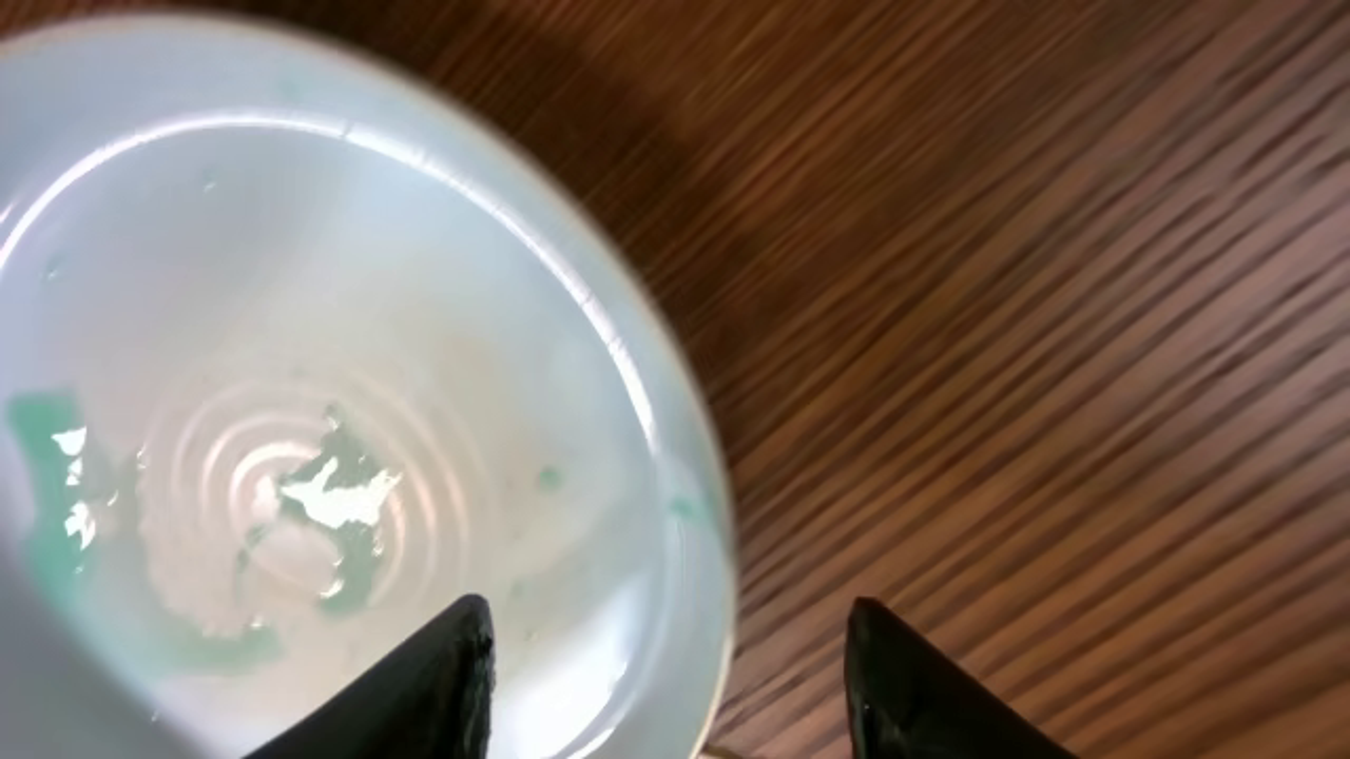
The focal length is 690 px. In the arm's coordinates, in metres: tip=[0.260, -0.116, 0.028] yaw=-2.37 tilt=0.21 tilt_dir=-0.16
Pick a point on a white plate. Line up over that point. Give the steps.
White plate: at (302, 270)
Spot straight below the gripper: (694, 505)
Error right in the picture ≈ -0.069 m
Error up in the picture ≈ 0.044 m
Picture right, in the arm's axes = (cos(yaw), sin(yaw)) = (cos(-2.37), sin(-2.37)) = (-0.717, -0.697)
Picture up, in the arm's axes = (-sin(yaw), cos(yaw)) = (0.697, -0.717)
Move = error right · picture right + error up · picture up = -0.069 · (-0.717, -0.697) + 0.044 · (0.697, -0.717) = (0.080, 0.017) m
Goal = tip + move = (0.260, -0.116) + (0.080, 0.017) = (0.340, -0.099) m
Length of the move = √(0.080² + 0.017²) = 0.082 m
Lined up already (within 0.02 m)? 0.082 ≥ 0.02, so no
